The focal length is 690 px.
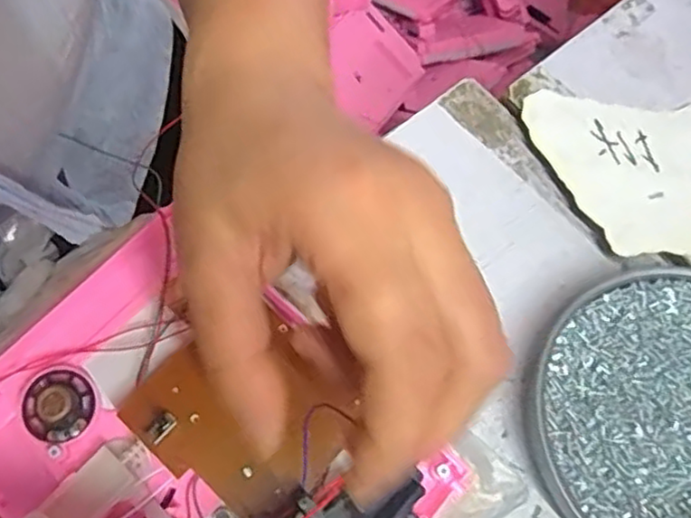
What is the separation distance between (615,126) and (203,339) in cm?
27.5

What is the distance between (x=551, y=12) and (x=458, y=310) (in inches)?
45.88

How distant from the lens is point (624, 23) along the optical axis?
41.3cm

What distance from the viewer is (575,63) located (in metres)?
0.394

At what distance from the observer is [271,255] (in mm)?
188

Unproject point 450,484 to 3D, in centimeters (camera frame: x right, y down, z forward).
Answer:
(3.8, 8.6, 27.1)

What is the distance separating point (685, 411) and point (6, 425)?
29.0 centimetres

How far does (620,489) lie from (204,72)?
0.796 ft

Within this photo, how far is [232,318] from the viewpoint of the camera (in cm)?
19.2

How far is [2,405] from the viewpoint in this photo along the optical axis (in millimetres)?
254

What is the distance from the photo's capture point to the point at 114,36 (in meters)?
0.391

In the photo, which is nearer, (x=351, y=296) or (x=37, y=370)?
(x=351, y=296)

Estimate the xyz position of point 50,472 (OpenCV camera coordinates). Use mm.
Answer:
(-116, 84, 255)

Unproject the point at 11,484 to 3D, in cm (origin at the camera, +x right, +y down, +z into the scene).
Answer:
(-13.0, 8.7, 25.0)

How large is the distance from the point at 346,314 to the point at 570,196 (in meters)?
0.229

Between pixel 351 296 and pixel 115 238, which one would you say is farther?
pixel 115 238

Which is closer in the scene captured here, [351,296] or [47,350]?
[351,296]

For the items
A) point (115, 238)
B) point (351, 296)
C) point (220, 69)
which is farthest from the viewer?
point (115, 238)

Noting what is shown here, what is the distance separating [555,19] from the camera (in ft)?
3.987

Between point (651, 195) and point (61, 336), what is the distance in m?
0.292

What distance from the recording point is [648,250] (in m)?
0.354

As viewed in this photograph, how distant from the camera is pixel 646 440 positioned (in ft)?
1.051

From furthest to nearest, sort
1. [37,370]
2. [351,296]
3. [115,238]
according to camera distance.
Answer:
[115,238] → [37,370] → [351,296]
